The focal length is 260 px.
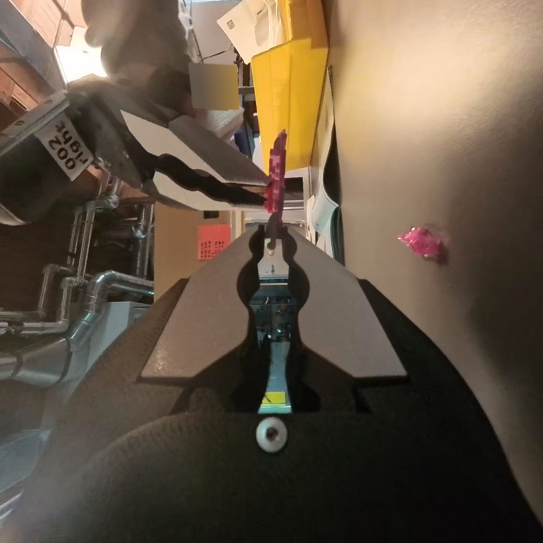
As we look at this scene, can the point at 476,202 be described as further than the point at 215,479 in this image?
Yes

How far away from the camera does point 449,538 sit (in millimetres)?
41

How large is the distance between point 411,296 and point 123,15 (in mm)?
299

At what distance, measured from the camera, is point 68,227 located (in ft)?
9.956

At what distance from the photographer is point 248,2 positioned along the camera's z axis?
39.6cm

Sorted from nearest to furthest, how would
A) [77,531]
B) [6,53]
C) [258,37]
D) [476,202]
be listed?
[77,531] < [476,202] < [258,37] < [6,53]

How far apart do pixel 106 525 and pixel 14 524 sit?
0.016 meters

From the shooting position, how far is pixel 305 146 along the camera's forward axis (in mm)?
503

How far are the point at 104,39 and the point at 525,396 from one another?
33.4 cm

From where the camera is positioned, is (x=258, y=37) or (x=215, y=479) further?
(x=258, y=37)

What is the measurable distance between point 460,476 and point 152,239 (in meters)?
4.330

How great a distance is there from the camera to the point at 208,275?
0.098 m

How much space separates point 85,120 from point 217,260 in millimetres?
170

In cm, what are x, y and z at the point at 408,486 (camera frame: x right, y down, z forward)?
(2.3, 3.6, 4.6)

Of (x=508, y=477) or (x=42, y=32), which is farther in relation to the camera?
(x=42, y=32)

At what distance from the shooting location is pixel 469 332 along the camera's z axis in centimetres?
9.5

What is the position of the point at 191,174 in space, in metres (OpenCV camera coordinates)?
(-0.057, -0.071, 0.185)

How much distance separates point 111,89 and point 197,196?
7.6 centimetres

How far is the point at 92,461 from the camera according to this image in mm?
51

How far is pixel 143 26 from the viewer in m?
0.206

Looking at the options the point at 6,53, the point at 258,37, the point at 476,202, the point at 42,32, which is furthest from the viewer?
the point at 42,32

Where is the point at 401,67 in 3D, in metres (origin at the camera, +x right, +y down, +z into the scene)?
(0.071, -0.112, 0.135)

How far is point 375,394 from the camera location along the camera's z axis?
0.205 ft
